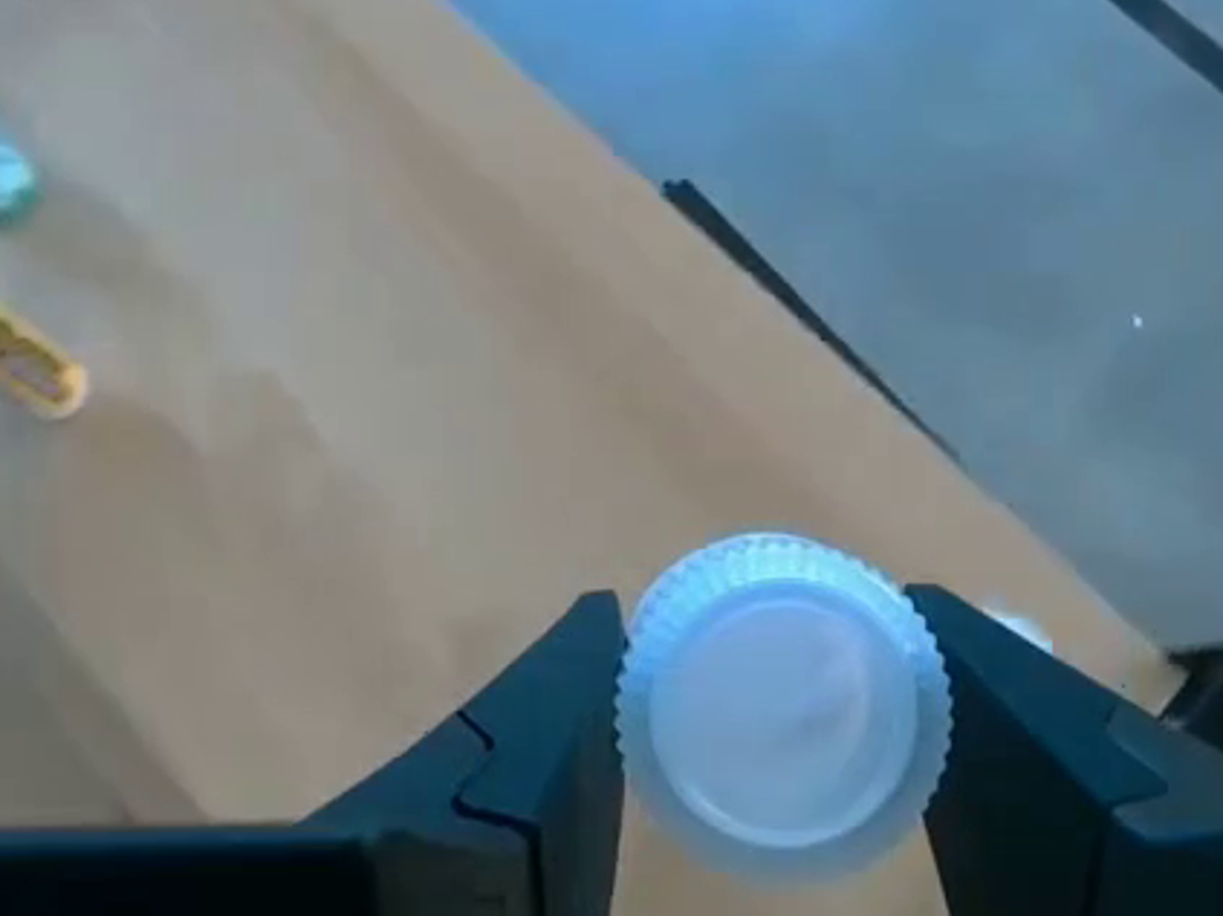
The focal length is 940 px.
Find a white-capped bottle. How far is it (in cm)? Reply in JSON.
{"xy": [782, 706], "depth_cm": 8.7}
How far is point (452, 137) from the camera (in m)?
0.281
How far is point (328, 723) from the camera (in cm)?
22.7
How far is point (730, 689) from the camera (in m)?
0.087
